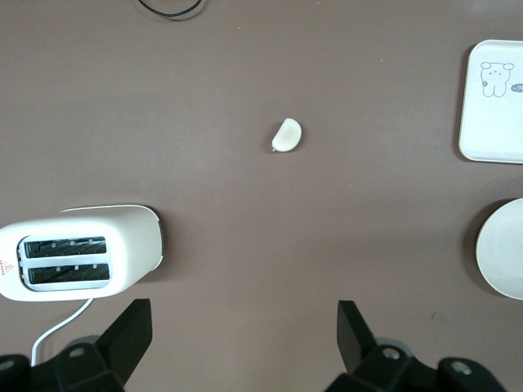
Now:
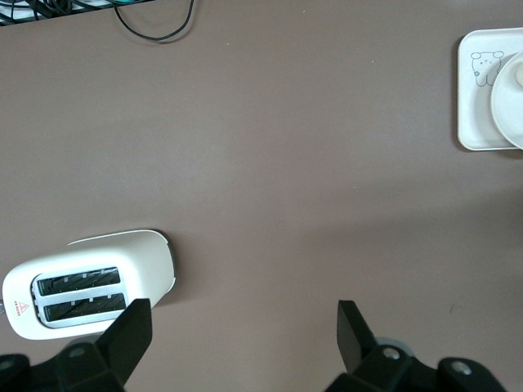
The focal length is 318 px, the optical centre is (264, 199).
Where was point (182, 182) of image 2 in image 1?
[179, 162]
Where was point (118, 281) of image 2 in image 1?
[105, 251]
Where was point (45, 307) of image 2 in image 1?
[29, 269]
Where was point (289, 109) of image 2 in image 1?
[293, 99]
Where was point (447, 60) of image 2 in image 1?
[456, 66]
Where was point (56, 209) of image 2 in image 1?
[52, 176]
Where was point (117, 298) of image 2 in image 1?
[102, 269]
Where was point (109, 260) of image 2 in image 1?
[99, 230]
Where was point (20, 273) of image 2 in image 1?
[9, 233]
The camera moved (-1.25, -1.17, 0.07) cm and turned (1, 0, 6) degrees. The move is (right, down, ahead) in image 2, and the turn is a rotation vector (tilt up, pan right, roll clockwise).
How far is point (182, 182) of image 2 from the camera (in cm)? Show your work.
Match in image 1: (179, 162)
Lens distortion: small
Without the rotation = (179, 162) rotated by (-1, 0, -6) degrees = (176, 177)
Parallax in x = 176 - 182 = -6 px, too small to triangulate
Depth ≈ 61.9 cm
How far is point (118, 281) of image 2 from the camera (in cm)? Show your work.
Match in image 1: (105, 251)
Lens distortion: small
Without the rotation = (105, 251) rotated by (-1, 0, -6) degrees = (111, 273)
Parallax in y = 273 - 281 = -8 px, too small to triangulate
Depth ≈ 49.4 cm
